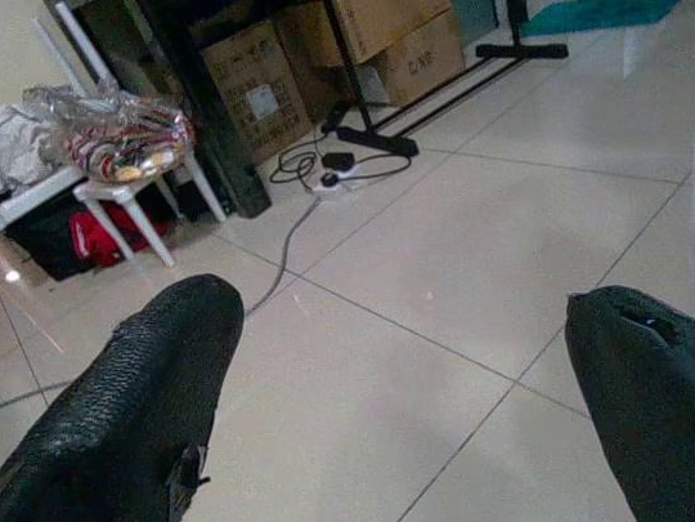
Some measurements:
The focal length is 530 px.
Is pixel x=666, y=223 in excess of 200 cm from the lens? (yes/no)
no

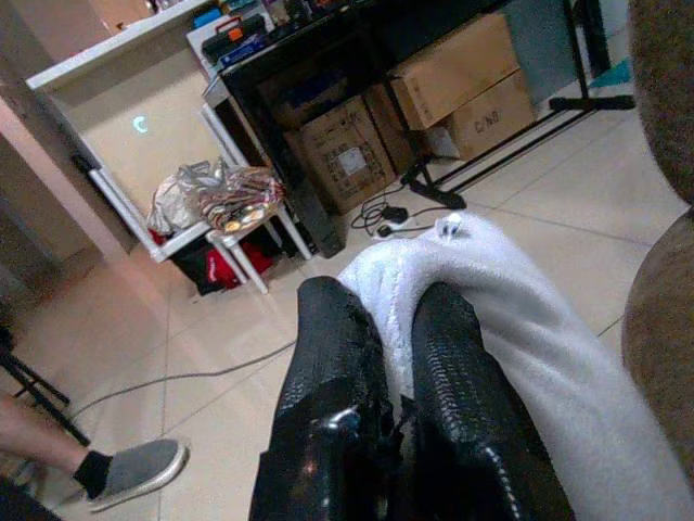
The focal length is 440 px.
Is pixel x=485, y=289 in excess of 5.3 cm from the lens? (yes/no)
yes

